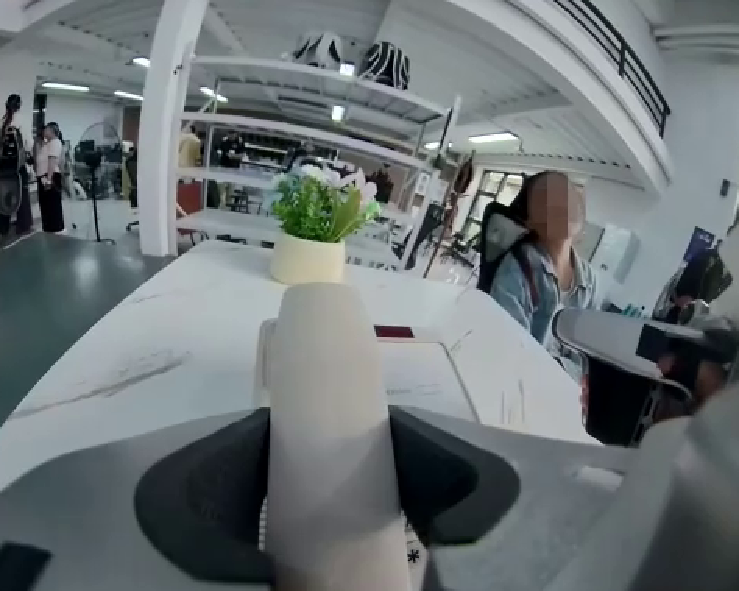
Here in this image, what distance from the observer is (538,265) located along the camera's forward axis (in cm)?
61.8

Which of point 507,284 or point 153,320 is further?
point 507,284

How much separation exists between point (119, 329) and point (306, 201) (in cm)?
28.7

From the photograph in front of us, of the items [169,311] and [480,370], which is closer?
[169,311]

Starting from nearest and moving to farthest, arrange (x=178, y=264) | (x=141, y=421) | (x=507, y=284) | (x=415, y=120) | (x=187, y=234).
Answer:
(x=141, y=421) < (x=178, y=264) < (x=507, y=284) < (x=415, y=120) < (x=187, y=234)

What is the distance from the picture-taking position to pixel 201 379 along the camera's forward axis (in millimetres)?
167

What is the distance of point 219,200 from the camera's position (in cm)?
215.7

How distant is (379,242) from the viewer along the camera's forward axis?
90.15 inches

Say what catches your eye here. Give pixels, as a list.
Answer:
- handset (329, 418)
- hall (5, 159)

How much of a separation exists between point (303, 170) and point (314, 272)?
0.485ft

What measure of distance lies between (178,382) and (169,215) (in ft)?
6.459

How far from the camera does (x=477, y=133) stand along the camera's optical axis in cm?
345.8

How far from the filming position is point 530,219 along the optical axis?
67.9 centimetres

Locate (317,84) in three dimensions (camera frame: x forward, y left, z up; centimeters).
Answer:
(134.8, 32.7, 156.3)

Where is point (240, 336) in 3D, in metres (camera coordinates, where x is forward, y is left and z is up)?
(0.228, 0.138, -0.045)

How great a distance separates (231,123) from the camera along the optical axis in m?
1.196

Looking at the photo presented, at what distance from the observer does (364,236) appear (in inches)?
92.86

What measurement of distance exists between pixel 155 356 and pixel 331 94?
7.211 feet
